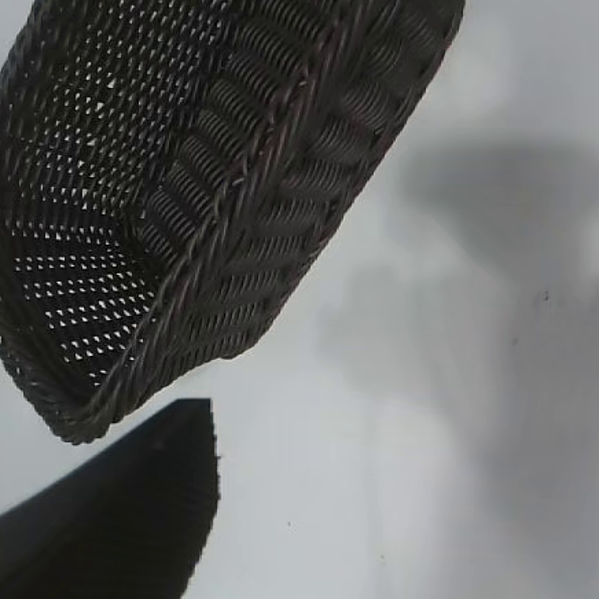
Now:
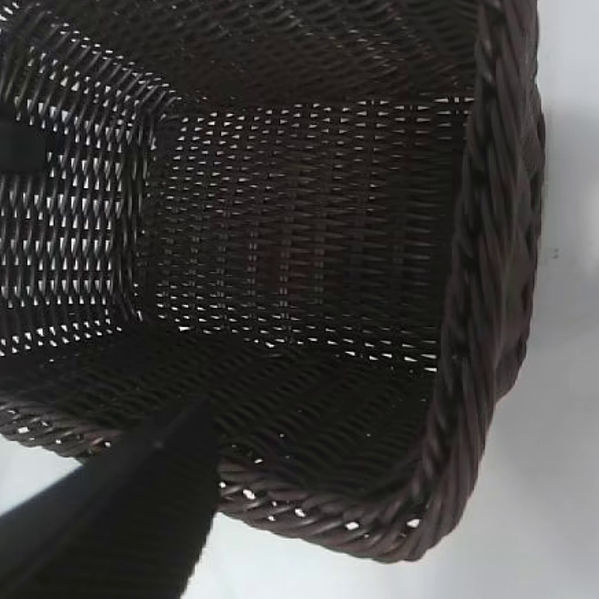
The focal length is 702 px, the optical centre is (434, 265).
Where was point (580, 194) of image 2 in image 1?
[570, 226]
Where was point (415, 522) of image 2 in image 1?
moved
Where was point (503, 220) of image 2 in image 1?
moved
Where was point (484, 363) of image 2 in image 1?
moved
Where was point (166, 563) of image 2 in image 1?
on the gripper
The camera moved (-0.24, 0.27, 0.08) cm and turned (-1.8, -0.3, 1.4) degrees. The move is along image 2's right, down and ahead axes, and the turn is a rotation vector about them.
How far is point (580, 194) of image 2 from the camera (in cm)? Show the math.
In image 1: (570, 226)
Lens distortion: small
With the camera's turn undone = (570, 226) rotated by (1.8, 0.3, -1.4) degrees = (573, 200)
Disparity in x = 573 - 580 = -7 px, too small to triangulate
Estimated depth ~ 28.4 cm
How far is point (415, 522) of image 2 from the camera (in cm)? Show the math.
In image 1: it moved, so can't triangulate
Estimated depth ~ 18.9 cm
